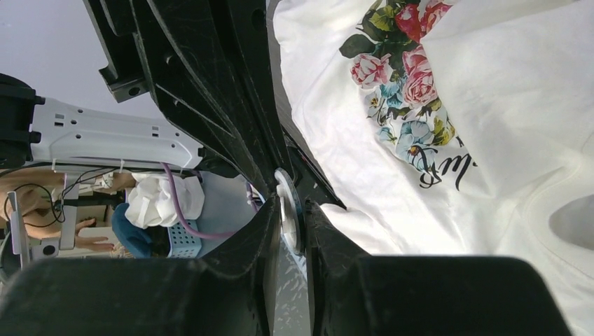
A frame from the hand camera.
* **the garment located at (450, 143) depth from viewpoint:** 29.0 centimeters
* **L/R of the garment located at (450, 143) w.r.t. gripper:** right
